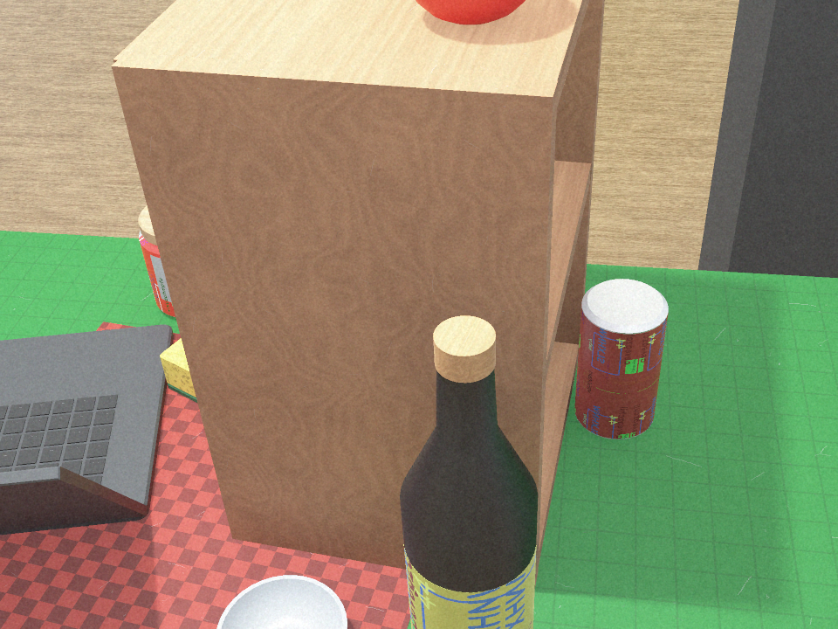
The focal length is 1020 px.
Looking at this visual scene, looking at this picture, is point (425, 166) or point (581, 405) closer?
point (425, 166)

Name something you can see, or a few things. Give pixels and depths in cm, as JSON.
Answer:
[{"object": "can", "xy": [620, 357], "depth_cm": 78.1}]

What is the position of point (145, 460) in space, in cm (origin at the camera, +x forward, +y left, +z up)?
(83.3, 22.3, -11.9)

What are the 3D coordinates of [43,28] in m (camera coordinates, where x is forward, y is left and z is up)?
(3.940, 1.449, 1.102)

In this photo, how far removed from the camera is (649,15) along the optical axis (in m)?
3.76

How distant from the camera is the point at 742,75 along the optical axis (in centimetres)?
181.5

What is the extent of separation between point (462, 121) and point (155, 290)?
0.55m

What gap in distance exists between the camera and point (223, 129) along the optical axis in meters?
0.54

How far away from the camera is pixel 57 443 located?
0.85 metres

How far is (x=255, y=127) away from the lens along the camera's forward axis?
538 millimetres

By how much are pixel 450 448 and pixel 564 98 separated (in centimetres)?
34.8

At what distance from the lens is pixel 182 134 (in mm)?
552

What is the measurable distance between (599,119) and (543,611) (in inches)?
103.61

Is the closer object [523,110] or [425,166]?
[523,110]

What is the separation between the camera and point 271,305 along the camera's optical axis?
2.023ft

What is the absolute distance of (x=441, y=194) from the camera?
53.6 centimetres

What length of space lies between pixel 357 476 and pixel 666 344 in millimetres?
364

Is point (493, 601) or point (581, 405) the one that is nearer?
point (493, 601)
